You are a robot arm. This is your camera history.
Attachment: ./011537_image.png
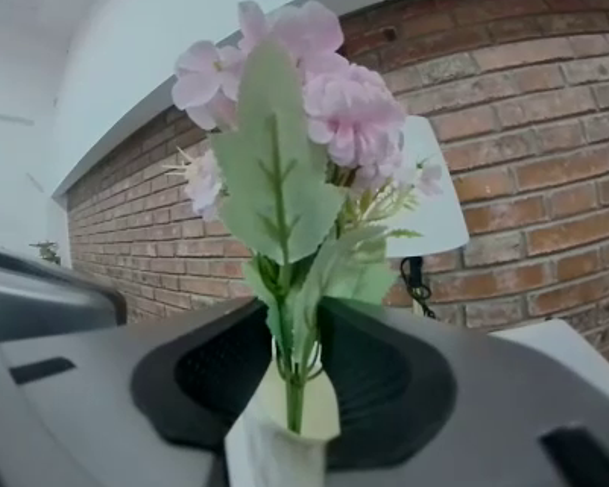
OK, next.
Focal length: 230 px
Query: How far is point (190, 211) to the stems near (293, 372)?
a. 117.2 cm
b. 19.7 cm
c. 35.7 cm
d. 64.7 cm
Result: d. 64.7 cm
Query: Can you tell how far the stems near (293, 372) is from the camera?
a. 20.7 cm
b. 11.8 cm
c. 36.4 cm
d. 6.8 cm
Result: b. 11.8 cm
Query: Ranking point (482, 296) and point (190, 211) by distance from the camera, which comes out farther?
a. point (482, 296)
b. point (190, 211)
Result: b. point (190, 211)
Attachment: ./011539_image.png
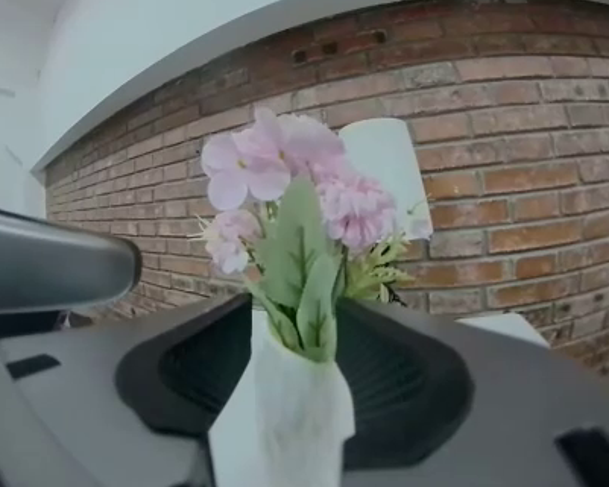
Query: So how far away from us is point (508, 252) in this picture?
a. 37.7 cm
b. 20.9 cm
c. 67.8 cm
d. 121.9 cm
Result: a. 37.7 cm
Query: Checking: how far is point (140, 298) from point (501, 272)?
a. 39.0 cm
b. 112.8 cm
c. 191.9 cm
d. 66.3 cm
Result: b. 112.8 cm
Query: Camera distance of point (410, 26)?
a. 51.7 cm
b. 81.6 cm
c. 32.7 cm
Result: c. 32.7 cm
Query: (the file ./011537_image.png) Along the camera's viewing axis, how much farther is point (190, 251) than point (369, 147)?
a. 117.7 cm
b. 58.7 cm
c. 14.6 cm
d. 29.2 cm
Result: b. 58.7 cm
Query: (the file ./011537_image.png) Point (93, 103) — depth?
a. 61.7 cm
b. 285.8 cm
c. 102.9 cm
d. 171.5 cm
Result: a. 61.7 cm
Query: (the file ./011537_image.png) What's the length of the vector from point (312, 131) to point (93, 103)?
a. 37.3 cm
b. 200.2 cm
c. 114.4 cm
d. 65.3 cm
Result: c. 114.4 cm
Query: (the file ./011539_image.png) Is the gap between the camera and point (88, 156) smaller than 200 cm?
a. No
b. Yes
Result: b. Yes
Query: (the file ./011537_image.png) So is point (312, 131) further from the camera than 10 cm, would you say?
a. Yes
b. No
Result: b. No
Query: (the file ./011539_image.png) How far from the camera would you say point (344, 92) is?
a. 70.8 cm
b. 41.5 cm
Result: b. 41.5 cm
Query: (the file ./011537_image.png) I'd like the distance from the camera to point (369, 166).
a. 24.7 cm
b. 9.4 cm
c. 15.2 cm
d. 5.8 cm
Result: b. 9.4 cm
